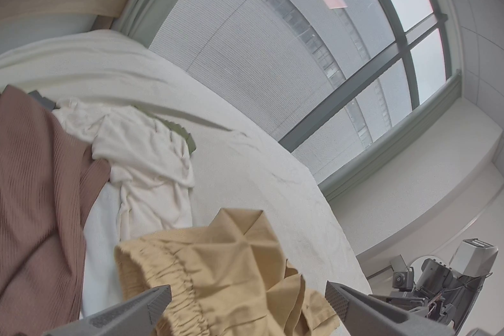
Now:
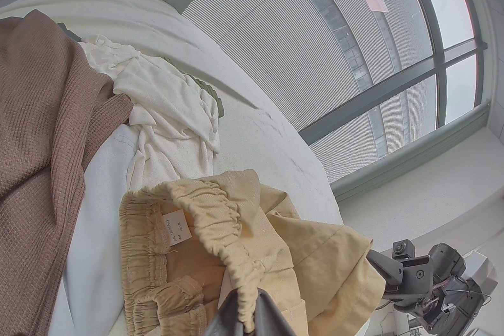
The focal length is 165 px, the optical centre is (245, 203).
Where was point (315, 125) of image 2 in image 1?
[296, 129]
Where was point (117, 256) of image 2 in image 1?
[118, 290]
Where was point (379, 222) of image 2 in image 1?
[374, 213]
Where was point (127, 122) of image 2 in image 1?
[109, 181]
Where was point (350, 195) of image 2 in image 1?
[343, 190]
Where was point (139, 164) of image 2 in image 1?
[125, 216]
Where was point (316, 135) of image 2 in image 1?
[299, 139]
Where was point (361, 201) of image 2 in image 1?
[352, 196]
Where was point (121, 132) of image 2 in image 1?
[106, 191]
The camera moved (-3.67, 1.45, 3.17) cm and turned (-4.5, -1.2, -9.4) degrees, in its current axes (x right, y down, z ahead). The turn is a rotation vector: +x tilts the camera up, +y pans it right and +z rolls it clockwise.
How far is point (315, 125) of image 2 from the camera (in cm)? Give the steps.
Match in image 1: (296, 129)
Lens distortion: too large to triangulate
Depth by eye ≈ 135.7 cm
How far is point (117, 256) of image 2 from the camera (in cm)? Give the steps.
Match in image 1: (118, 290)
Lens distortion: too large to triangulate
Depth by eye ≈ 10.5 cm
